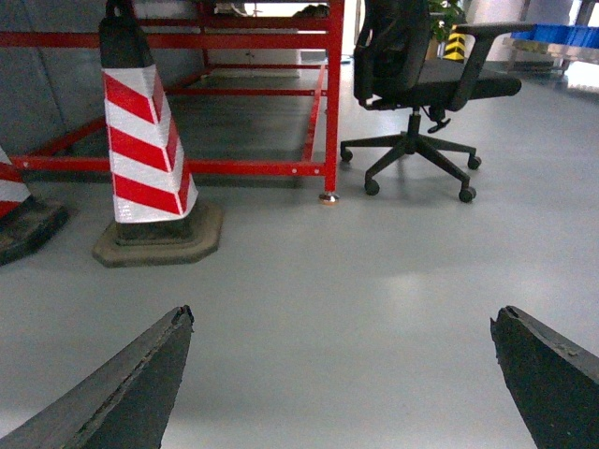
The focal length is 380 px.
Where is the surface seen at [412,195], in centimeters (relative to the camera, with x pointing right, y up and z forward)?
(41.6, 15.4, 149.5)

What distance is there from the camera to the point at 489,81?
133.9cm

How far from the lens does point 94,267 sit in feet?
3.535

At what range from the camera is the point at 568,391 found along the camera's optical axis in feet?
0.241

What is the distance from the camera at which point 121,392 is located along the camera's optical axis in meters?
0.072

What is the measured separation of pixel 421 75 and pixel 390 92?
0.503ft

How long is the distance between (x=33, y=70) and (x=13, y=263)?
1.018m

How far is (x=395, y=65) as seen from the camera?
4.354 feet

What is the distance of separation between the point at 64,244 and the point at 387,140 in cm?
130.9

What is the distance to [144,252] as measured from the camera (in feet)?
3.586

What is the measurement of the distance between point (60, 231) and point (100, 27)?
679mm

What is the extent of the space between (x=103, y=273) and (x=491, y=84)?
1426 millimetres

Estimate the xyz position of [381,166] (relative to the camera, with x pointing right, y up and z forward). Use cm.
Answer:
(29.2, 26.8, 148.9)

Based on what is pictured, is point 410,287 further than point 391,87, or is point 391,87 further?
point 391,87

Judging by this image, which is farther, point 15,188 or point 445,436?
point 15,188

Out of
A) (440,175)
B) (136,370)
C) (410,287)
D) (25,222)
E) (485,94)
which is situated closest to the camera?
(136,370)

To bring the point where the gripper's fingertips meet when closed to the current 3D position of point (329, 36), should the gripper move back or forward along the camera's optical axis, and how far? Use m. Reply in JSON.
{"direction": "forward", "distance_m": 1.041}

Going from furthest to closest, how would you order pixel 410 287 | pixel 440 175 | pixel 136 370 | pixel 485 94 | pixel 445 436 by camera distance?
pixel 440 175 → pixel 485 94 → pixel 410 287 → pixel 445 436 → pixel 136 370

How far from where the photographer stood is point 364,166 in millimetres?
1742

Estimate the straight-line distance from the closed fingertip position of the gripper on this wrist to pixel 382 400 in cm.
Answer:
71.6

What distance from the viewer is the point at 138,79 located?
95.1cm

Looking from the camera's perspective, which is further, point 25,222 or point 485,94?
point 485,94

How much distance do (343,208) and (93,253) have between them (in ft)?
2.747

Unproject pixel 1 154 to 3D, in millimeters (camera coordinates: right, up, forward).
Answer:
(-932, 241, 1138)

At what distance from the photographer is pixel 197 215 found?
48.27 inches

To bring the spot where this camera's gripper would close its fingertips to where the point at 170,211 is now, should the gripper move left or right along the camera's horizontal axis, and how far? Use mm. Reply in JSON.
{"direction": "left", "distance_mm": 408}

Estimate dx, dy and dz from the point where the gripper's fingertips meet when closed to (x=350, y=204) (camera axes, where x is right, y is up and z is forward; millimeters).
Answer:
(153, 133, 1319)
